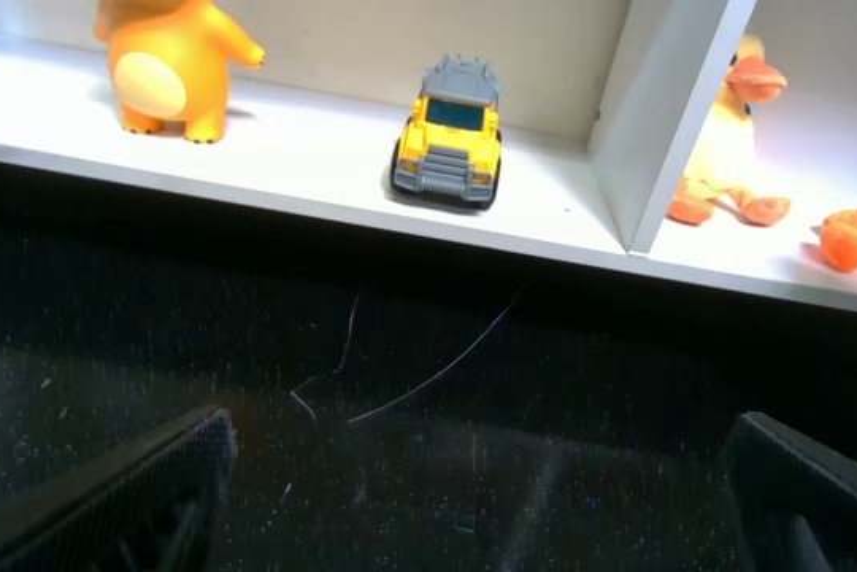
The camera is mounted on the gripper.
Input: Give the horizontal offset in the image from the fingertips to the yellow toy truck near x=448, y=161. I need it in millimeters.
Output: left: 14
Input: To aim at the yellow toy truck near x=448, y=161, must I shift up or down in what my camera sees?
Output: up
Input: How far should I advance the hand so its fingertips are level with the yellow toy truck near x=448, y=161, in millimeters? Leave out the unit.
Output: 212
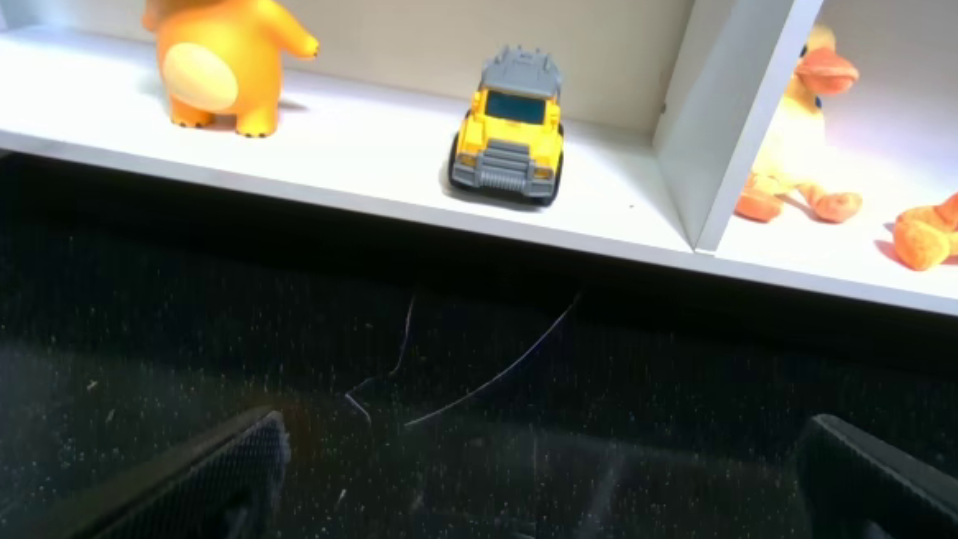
Input: Give the horizontal offset in the image from the fingertips to the yellow toy truck near x=508, y=150. I need it in millimeters.
Output: left: 14
Input: To aim at the yellow toy truck near x=508, y=150, must I shift up or down in what my camera sees?
Output: up
Input: How far should I advance the hand so its fingertips are level with the yellow toy truck near x=508, y=150, in millimeters? Leave out the unit.
Output: 213
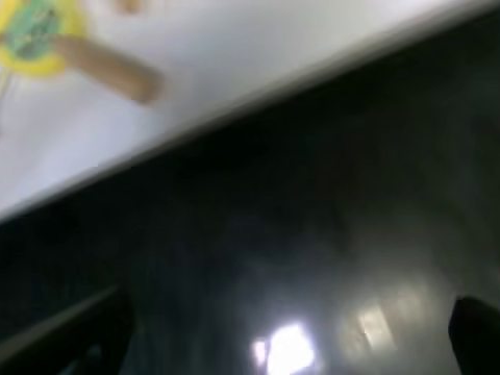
Input: Give the horizontal offset in the image from the fingertips to the round yellow wooden rattle drum near x=40, y=45. I need it in millimeters.
Output: left: 145
Input: To aim at the round yellow wooden rattle drum near x=40, y=45, must I shift up or down in what my camera sees?
Output: up
Input: How far should I advance the hand so its fingertips are level with the wooden handle near x=118, y=72, in millimeters? Leave out the unit.
Output: 111
